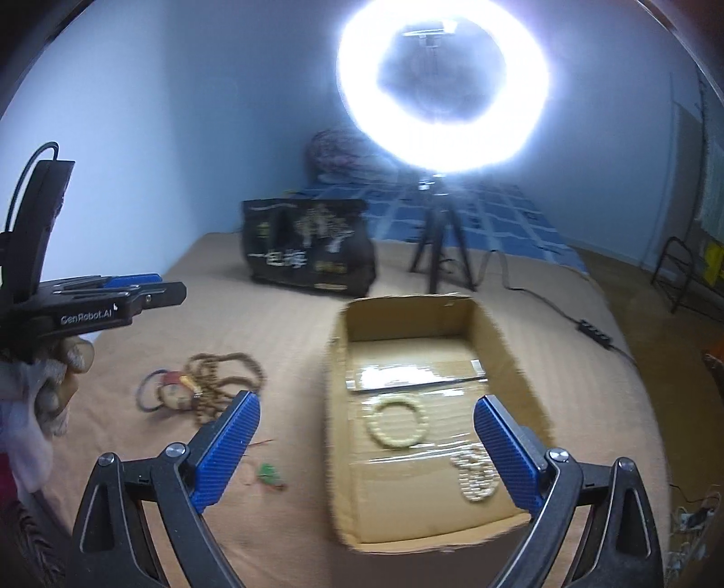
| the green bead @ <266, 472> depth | 9 in. |
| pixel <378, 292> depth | 18 in. |
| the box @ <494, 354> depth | 11 in. |
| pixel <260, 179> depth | 33 in. |
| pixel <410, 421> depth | 10 in. |
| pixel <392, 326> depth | 14 in. |
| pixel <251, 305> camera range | 17 in. |
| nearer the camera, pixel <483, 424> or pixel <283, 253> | Pixel <483, 424>. |
